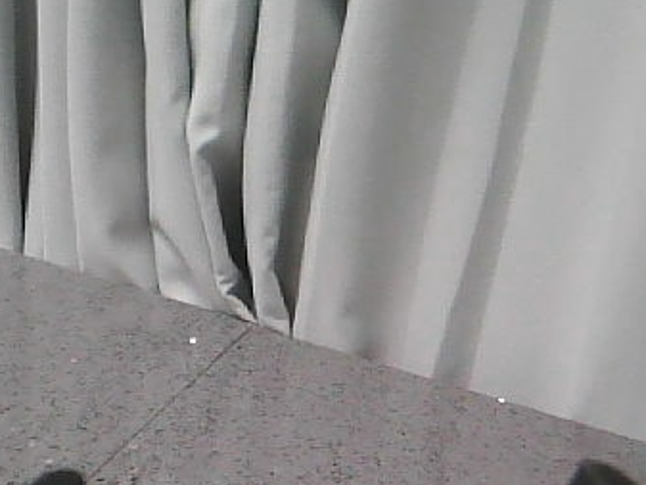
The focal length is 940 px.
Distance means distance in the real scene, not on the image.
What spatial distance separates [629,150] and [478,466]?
208mm

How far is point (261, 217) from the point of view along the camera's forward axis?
63.5 centimetres

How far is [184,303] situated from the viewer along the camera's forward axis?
693mm

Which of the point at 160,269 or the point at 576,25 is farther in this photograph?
the point at 160,269

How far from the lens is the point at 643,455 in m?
0.58

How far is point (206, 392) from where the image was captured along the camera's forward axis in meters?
0.58

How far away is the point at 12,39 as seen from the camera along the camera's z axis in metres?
0.69

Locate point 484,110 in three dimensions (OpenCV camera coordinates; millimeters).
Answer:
(103, -85, 604)

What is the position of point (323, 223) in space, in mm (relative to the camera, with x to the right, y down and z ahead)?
(0, -13, 625)

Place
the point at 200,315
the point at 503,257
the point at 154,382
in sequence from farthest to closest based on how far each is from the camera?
the point at 200,315
the point at 503,257
the point at 154,382

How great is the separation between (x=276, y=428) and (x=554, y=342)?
0.20m

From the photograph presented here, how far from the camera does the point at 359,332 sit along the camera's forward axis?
66.0cm

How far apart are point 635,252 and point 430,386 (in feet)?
0.53

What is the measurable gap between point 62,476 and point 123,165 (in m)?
0.59

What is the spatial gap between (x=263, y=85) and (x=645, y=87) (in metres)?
0.23

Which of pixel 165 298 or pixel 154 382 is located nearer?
pixel 154 382

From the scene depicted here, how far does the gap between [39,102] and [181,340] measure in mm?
201

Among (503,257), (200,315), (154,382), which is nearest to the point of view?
(154,382)

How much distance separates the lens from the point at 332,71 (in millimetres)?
606

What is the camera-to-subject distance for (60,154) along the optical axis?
68.8 centimetres

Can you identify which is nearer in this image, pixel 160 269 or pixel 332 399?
pixel 332 399

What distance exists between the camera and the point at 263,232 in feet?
2.10

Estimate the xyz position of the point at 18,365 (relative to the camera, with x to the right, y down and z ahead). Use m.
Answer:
(-0.188, 0.076, 0.584)
